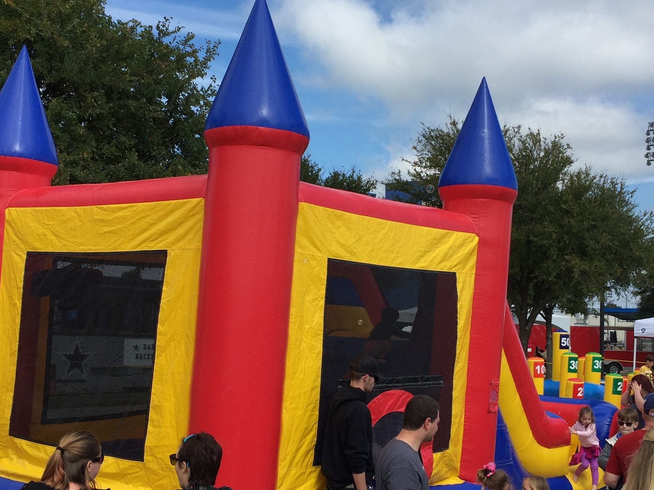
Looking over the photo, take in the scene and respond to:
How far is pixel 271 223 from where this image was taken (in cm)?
528

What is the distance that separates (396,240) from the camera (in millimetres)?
6422

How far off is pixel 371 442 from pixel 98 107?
320 inches

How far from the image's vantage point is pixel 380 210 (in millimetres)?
6315

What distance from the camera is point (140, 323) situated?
233 inches

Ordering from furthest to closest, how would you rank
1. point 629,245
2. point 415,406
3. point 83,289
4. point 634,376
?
1. point 629,245
2. point 634,376
3. point 83,289
4. point 415,406

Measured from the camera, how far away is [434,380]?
22.1 feet

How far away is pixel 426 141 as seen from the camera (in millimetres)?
30062

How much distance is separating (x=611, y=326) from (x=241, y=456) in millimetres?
44705

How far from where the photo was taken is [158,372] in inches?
224

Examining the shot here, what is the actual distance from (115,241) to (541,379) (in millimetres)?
10357

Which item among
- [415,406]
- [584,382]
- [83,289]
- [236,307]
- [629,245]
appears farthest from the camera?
[629,245]

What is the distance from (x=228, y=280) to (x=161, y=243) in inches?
34.0

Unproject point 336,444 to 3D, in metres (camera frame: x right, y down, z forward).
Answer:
(0.06, 1.23, 5.40)

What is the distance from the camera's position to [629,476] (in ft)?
11.7

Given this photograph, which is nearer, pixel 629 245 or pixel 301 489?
pixel 301 489

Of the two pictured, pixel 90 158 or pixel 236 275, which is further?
pixel 90 158

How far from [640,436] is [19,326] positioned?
4.54m

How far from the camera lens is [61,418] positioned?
6.32 meters

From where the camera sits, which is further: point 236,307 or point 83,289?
point 83,289

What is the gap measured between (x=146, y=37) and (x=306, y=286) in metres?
8.54

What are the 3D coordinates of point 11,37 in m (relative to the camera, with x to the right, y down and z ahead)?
(-4.21, -2.76, 11.82)

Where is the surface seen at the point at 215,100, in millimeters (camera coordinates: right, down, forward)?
(-679, -880, 5375)
